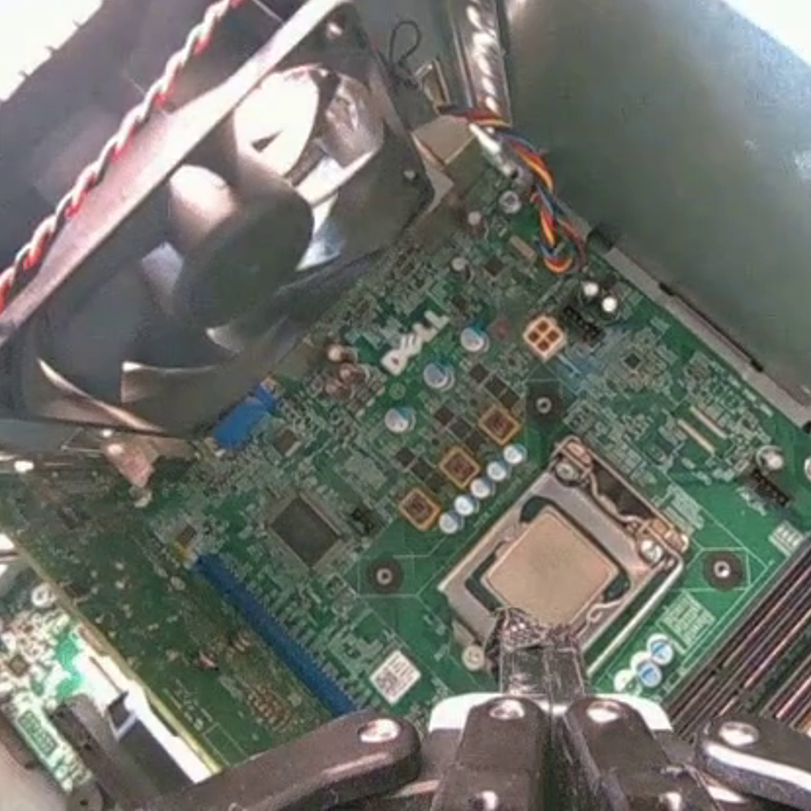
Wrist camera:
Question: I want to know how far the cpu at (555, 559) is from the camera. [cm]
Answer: around 24.3 centimetres

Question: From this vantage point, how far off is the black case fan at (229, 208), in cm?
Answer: around 15.4 centimetres

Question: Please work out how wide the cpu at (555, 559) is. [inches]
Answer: around 1.3 inches

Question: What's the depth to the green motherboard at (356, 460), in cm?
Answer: around 26.1 centimetres

